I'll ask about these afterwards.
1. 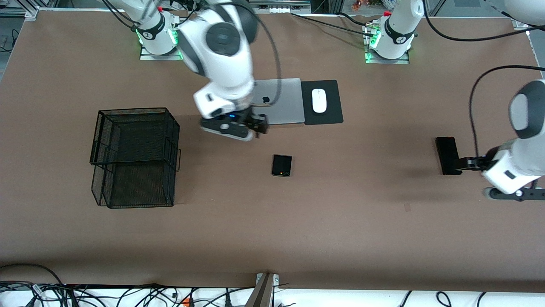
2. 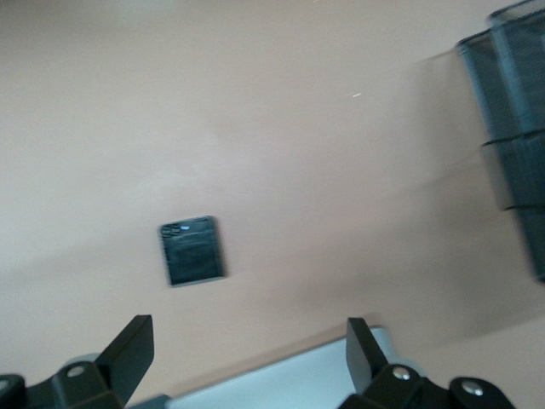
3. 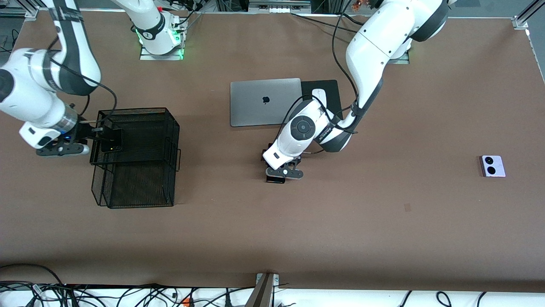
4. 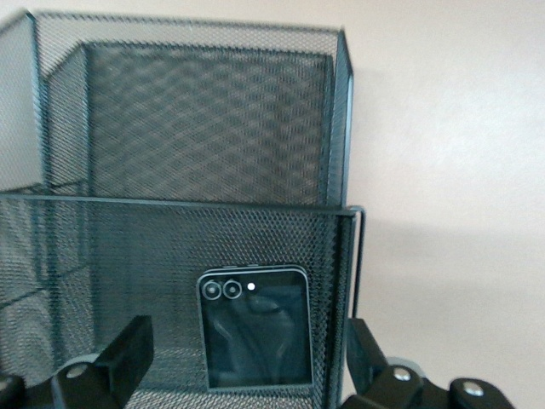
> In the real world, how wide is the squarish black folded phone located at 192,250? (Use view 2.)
3.1 in
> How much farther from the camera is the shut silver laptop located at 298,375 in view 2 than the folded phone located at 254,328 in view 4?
8.7 in
